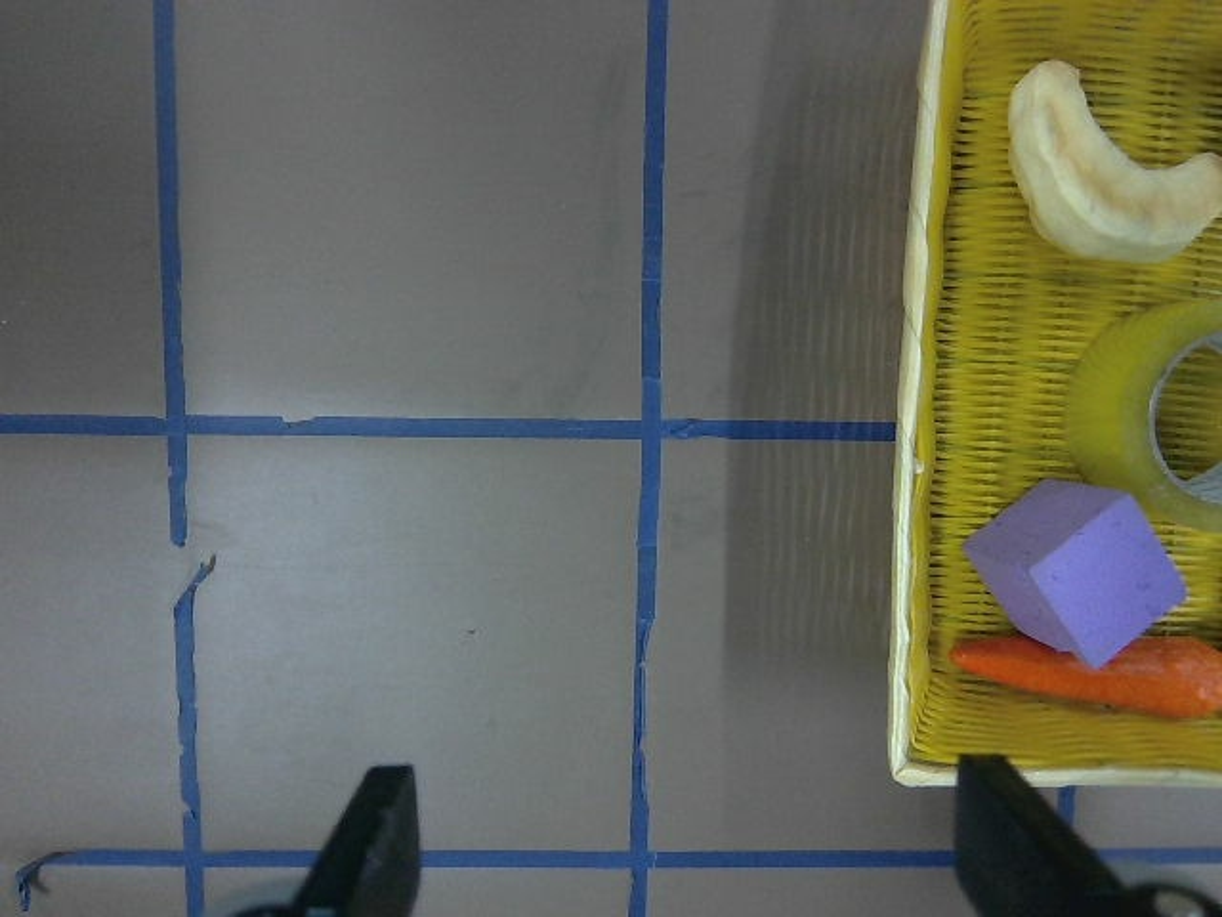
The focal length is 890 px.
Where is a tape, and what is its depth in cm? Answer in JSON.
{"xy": [1121, 373], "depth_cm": 41.8}
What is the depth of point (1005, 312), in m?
0.447
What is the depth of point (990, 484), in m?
0.455
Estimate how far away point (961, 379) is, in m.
0.450
